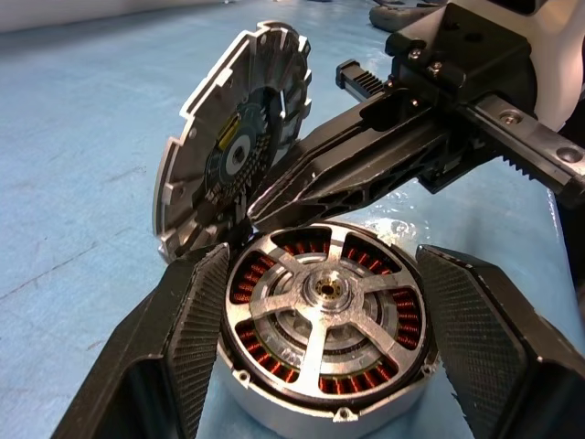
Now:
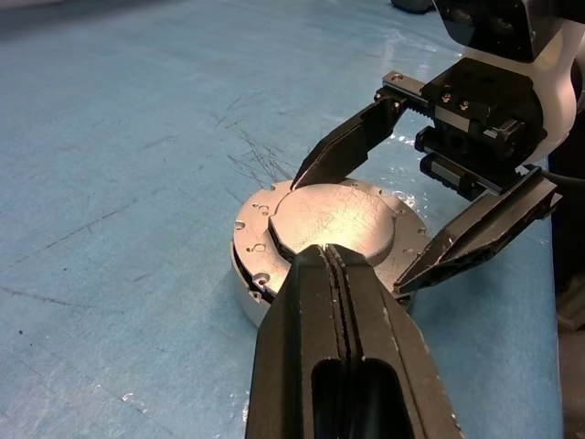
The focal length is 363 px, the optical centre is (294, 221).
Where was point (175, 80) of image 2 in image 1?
[147, 106]
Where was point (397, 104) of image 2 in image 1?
moved
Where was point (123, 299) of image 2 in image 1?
[71, 376]
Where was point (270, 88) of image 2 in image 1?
hidden
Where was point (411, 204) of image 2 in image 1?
[412, 234]
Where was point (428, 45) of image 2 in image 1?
hidden
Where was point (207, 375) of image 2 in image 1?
out of view
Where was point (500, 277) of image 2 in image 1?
hidden
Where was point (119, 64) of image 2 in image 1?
[86, 91]
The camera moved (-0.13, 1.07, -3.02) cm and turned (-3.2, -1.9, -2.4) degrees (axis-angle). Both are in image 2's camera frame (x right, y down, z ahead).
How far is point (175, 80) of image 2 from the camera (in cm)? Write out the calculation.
In image 1: (147, 106)
Lens distortion: small
Corrected for the turn = (147, 106) rotated by (3.2, 1.9, 2.4) degrees = (163, 79)
Shift in x = 163 − 175 = -12 px
Pixels from centre = 163 − 294 = -131 px
Depth = (focal length × move right − pixels from centre × move ahead) ÷ shift = (363 × (-0.13) − (-131) × (-3.02)) ÷ (-12) = (-47.19 − 395.62) ÷ (-12) = -442.81 ÷ (-12) = 36.9 cm
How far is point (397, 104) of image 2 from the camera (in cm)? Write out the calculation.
In image 1: it moved, so can't triangulate
Estimated depth ≈ 18.5 cm
